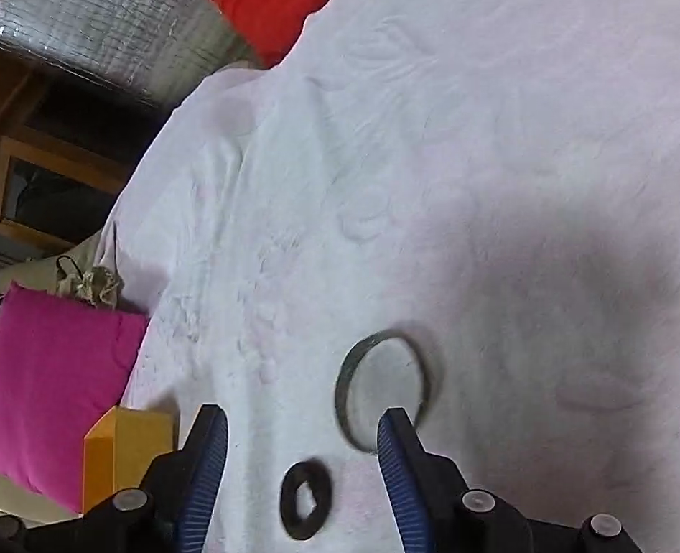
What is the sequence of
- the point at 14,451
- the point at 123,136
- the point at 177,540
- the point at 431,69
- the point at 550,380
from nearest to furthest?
the point at 177,540 → the point at 550,380 → the point at 431,69 → the point at 14,451 → the point at 123,136

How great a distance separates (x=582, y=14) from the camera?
188 mm

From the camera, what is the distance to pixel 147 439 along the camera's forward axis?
1.231ft

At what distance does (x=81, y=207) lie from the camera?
3.360 feet

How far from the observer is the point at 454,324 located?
0.658 ft

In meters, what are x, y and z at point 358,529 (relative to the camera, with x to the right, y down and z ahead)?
(0.012, 0.127, 0.197)

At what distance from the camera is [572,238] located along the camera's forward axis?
167 mm

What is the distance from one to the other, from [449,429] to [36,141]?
1050 mm

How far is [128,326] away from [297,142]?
459 millimetres

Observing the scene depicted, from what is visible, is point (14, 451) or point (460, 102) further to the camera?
point (14, 451)

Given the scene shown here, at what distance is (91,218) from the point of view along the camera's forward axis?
106.0 cm

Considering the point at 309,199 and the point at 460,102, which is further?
the point at 309,199

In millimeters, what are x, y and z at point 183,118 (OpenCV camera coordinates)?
(-249, -262, 653)

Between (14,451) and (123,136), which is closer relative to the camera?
(14,451)

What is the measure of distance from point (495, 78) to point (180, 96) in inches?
38.84

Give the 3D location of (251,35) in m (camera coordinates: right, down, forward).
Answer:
(-0.144, -0.424, 0.678)

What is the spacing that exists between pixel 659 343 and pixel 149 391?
1.806 feet

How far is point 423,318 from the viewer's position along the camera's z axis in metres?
0.21

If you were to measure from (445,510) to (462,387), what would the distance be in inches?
4.55

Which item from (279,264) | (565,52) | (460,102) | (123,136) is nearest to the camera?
(565,52)

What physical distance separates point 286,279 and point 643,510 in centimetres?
27.5

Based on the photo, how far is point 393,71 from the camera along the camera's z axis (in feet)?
1.02

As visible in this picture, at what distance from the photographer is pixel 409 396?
205mm
